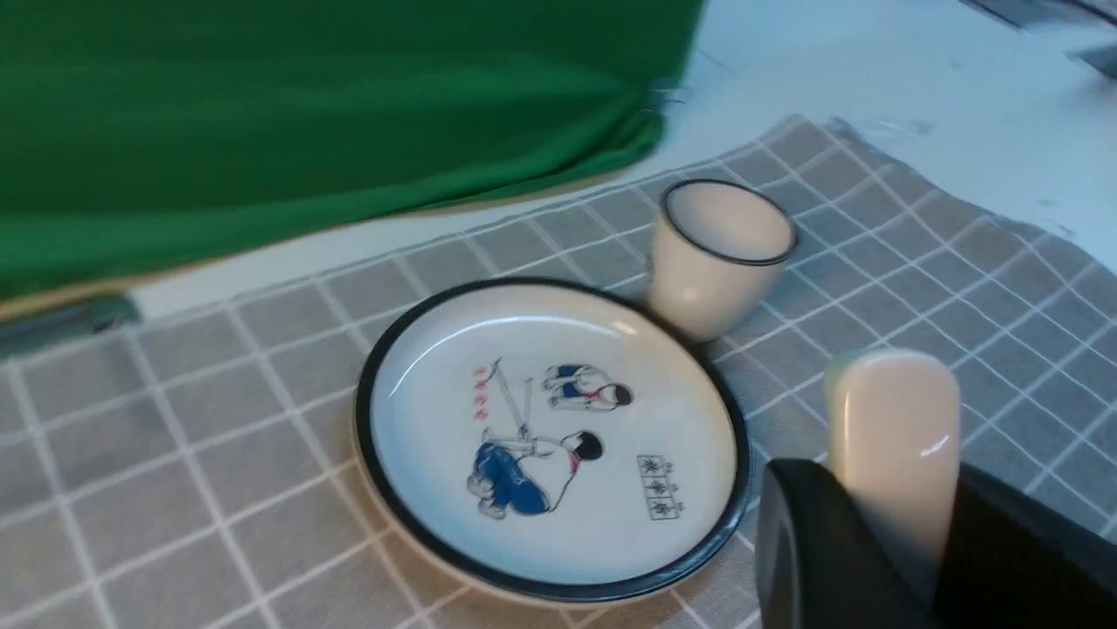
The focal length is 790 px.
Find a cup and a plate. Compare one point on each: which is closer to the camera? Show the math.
Cup: pixel (716, 221), depth ≈ 46.0 cm
Plate: pixel (552, 442), depth ≈ 38.8 cm
Comparison: 38.8 < 46.0
Answer: plate
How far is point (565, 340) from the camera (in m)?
0.437
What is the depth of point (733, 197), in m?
0.460
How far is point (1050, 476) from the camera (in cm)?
45.3
